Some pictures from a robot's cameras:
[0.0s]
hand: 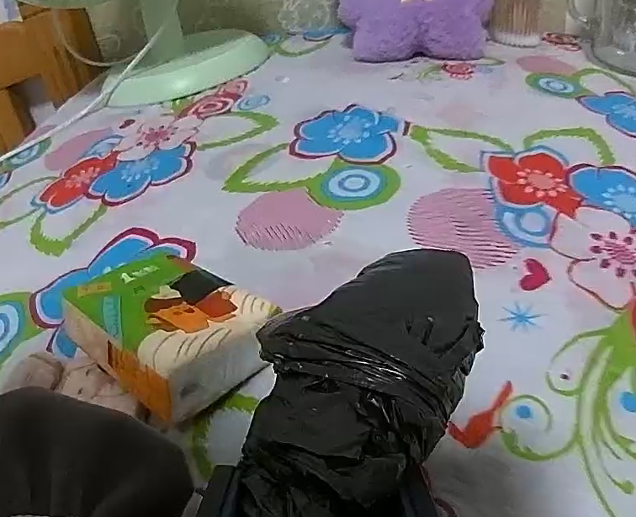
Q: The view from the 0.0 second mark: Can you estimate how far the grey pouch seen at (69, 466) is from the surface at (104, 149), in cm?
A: 32.4 centimetres.
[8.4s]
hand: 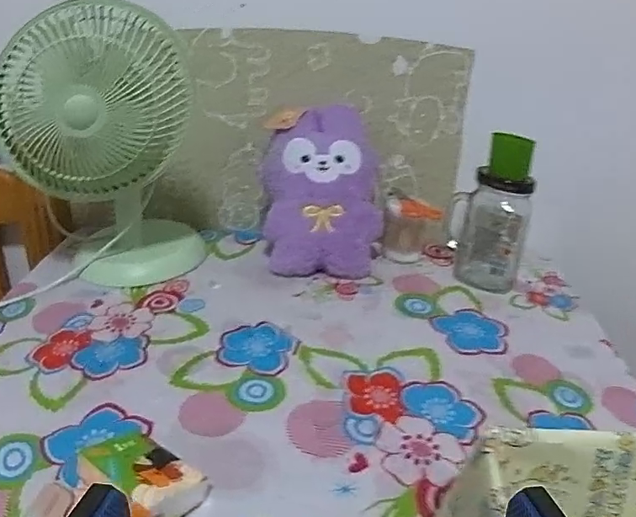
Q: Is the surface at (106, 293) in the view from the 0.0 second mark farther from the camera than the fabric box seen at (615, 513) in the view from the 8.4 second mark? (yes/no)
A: No.
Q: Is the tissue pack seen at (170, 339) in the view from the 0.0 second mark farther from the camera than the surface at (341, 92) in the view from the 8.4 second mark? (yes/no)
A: No.
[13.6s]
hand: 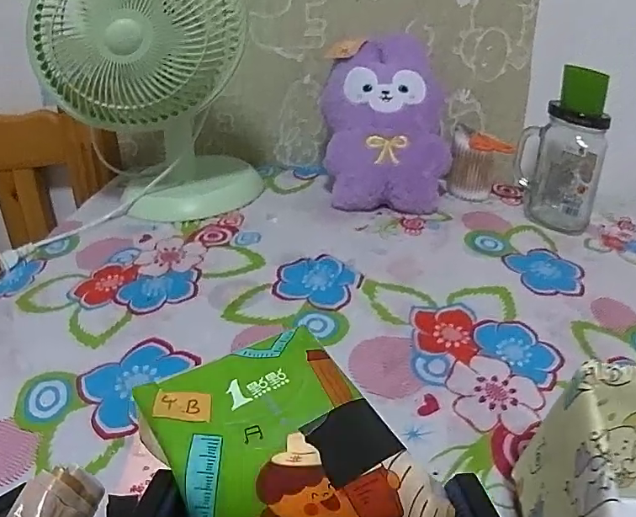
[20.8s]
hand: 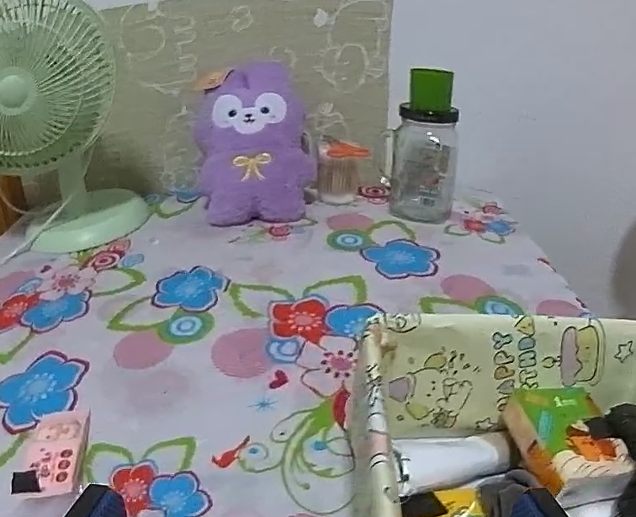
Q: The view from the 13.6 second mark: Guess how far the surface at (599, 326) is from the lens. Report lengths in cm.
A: 39.2 centimetres.
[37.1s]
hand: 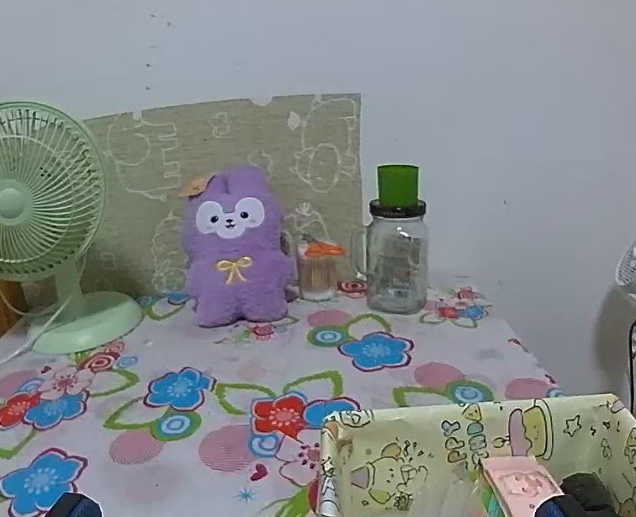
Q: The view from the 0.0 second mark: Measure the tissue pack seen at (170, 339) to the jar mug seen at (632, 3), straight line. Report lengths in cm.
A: 47.0 centimetres.
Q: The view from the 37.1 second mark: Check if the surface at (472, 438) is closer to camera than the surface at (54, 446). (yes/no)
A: Yes.
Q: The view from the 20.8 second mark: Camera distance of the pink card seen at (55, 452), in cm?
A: 28.6 centimetres.
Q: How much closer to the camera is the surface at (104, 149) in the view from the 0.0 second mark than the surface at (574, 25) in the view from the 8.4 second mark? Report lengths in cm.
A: 22.9 centimetres.
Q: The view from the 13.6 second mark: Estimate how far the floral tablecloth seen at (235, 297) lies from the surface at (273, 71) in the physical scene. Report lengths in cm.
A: 36.2 centimetres.
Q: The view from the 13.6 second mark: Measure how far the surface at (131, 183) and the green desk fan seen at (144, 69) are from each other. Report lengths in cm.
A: 20.6 centimetres.
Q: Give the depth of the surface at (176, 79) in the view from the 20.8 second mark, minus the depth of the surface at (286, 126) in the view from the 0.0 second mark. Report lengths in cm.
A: 33.5 centimetres.
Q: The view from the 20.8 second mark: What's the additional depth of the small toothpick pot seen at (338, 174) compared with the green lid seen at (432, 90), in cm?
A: 9.6 centimetres.
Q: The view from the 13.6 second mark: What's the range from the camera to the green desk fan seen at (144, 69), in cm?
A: 44.0 centimetres.
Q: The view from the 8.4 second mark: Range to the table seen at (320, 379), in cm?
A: 43.3 centimetres.
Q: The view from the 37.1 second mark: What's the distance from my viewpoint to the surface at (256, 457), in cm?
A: 40.5 centimetres.
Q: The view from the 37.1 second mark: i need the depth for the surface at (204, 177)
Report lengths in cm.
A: 71.9 centimetres.
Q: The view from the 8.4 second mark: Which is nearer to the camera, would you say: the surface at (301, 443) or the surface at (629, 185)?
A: The surface at (301, 443).
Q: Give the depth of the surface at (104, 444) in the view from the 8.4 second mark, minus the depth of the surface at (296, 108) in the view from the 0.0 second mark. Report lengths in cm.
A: -7.0 centimetres.
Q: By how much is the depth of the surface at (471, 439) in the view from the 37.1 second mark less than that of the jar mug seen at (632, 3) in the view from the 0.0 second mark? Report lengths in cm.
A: 7.2 centimetres.
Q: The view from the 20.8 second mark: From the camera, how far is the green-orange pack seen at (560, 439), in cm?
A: 23.2 centimetres.
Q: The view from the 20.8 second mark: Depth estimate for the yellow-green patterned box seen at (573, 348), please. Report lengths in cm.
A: 27.2 centimetres.
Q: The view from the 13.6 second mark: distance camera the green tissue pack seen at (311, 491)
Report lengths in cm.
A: 9.9 centimetres.
